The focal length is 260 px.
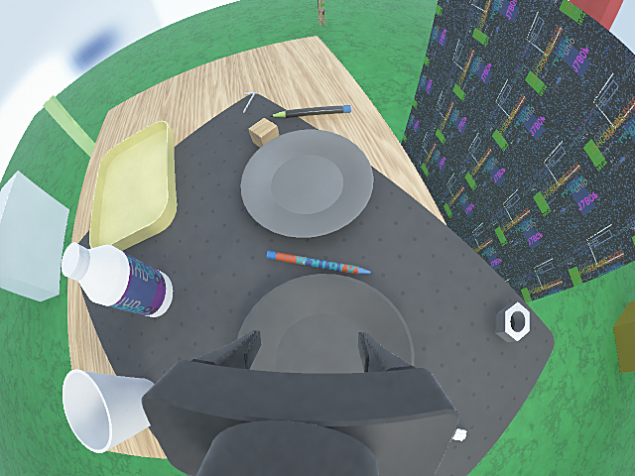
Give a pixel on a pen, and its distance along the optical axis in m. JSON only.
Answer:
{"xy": [317, 263], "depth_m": 0.262}

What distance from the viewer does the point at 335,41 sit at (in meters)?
1.681

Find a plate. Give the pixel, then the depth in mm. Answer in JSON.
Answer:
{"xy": [323, 325], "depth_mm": 241}

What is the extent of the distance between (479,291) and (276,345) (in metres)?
0.231

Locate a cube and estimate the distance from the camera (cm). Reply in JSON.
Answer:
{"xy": [263, 132], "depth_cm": 31.2}

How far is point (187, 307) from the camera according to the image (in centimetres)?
25.6

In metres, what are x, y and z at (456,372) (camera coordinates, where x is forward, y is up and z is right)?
(0.215, -0.141, 0.147)

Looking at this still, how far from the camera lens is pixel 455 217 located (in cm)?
78.0

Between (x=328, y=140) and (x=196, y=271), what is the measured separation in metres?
0.232

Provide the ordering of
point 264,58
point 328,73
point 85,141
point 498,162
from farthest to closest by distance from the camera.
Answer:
point 85,141 > point 498,162 > point 264,58 > point 328,73

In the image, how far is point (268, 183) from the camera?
1.004 ft

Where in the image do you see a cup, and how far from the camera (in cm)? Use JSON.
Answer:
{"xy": [116, 403], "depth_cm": 13.9}

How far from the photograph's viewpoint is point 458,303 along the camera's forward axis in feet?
0.799

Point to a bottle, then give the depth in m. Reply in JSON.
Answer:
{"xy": [118, 280], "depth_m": 0.175}

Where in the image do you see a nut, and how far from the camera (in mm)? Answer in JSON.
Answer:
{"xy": [519, 322], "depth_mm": 219}

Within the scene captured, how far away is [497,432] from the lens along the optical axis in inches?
7.02

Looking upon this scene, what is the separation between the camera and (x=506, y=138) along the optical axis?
0.453 metres

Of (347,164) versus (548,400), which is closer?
(347,164)

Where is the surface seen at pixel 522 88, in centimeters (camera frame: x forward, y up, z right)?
(34.6, 31.3, 42.9)

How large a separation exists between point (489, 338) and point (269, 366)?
9.43 inches

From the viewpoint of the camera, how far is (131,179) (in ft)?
1.095

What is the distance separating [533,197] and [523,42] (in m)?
0.344
